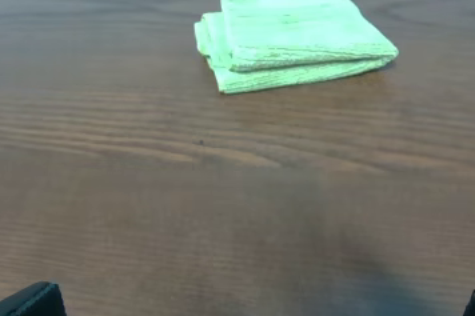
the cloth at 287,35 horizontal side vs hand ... right
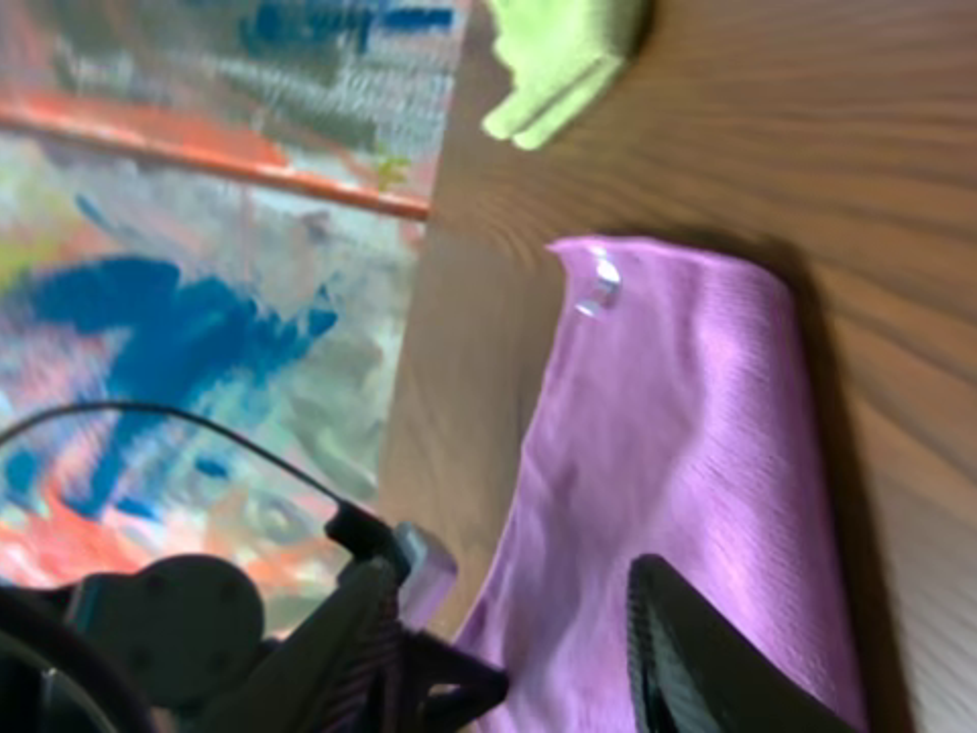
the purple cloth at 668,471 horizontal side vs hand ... right
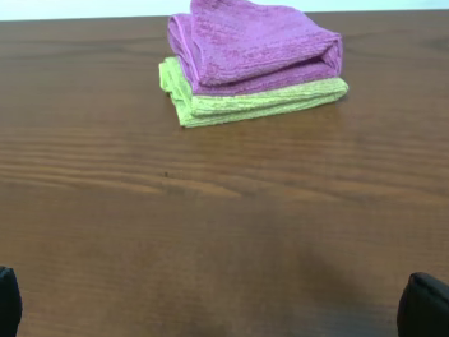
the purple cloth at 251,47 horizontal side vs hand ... right
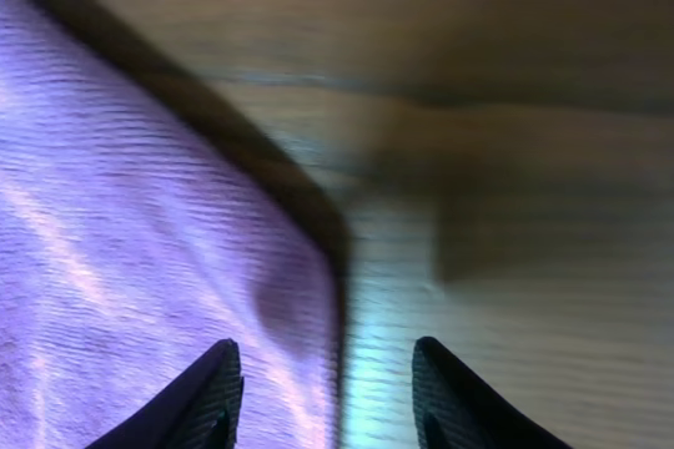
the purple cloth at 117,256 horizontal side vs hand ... left
